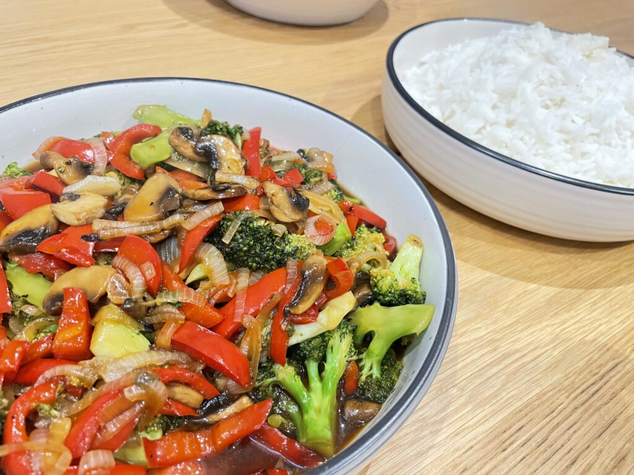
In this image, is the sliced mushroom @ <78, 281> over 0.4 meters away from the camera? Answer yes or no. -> no
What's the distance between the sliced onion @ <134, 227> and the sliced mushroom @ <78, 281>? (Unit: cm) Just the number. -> 3.8
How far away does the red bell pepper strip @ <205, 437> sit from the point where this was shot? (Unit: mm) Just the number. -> 268
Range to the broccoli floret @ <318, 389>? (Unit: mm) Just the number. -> 301
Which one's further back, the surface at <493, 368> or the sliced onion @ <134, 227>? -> surface at <493, 368>
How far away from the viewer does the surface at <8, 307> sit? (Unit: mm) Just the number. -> 285
